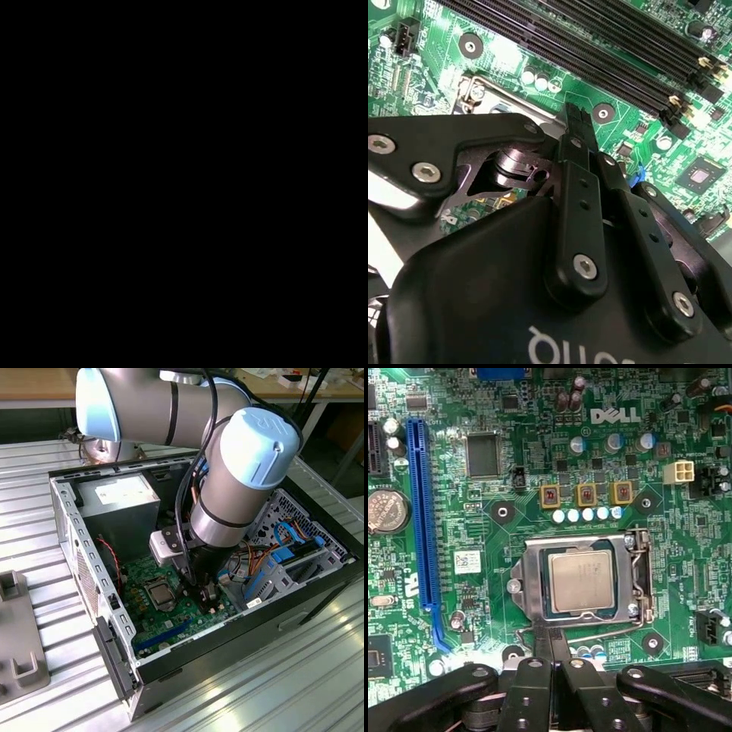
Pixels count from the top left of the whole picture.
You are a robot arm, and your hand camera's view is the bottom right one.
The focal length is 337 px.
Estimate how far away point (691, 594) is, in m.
0.181
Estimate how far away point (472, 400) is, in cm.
16.9
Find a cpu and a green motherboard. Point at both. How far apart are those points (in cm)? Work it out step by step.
Cpu: at (582, 583), depth ≈ 17.1 cm
Green motherboard: at (476, 536), depth ≈ 17.2 cm
Offset in the image plane ≈ 5.9 cm
Depth offset = 17.2 - 17.1 = 0.1 cm
Straight-line distance = √(offset in the image plane² + depth offset²) = √(5.9² + 0.1²) = 5.9 cm
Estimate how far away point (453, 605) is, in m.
0.172
